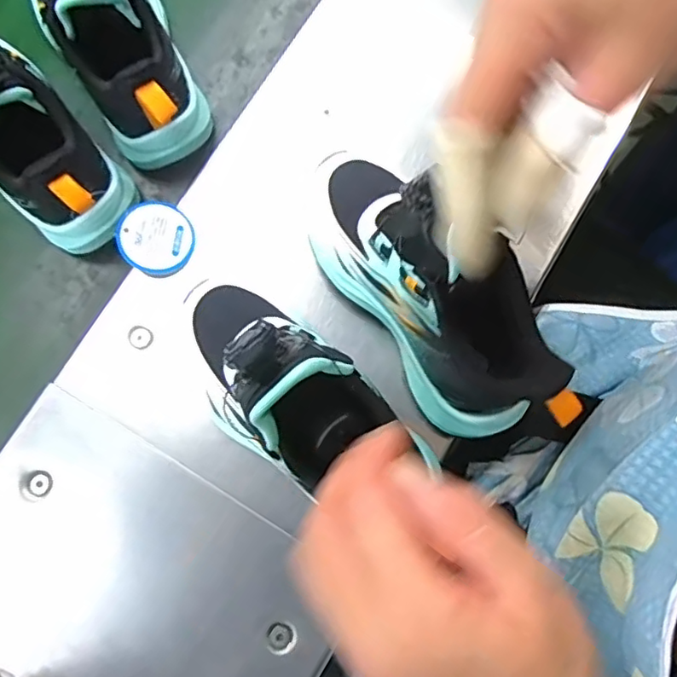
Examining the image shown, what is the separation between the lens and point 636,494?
0.224m

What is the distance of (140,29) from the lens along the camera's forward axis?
0.370 metres

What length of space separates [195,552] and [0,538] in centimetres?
11.9

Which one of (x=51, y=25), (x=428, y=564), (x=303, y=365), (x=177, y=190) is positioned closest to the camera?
(x=428, y=564)

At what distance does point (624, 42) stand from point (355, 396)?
0.588 feet

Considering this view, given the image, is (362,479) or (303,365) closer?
(362,479)

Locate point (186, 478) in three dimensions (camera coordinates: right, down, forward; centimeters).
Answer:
(-9.6, 8.8, 36.8)

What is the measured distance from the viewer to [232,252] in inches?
15.38

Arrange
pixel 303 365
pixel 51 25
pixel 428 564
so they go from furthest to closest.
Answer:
pixel 51 25
pixel 303 365
pixel 428 564

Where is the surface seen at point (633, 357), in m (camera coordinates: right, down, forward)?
(0.185, 0.012, 0.366)

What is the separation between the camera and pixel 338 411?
0.284m

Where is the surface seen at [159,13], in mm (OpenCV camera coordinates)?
(-135, -245, 439)

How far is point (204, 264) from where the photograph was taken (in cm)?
38.8

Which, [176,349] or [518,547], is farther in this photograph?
[176,349]

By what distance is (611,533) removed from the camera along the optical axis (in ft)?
0.774

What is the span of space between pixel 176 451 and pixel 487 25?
29.2cm

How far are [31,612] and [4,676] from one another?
0.038 meters

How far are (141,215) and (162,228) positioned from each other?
1.6 centimetres

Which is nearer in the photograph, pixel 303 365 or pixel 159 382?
pixel 303 365

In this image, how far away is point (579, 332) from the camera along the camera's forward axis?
0.384 meters

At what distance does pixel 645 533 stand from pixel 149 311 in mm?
303

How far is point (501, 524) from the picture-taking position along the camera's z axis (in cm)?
19.3

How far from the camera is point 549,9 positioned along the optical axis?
177 millimetres
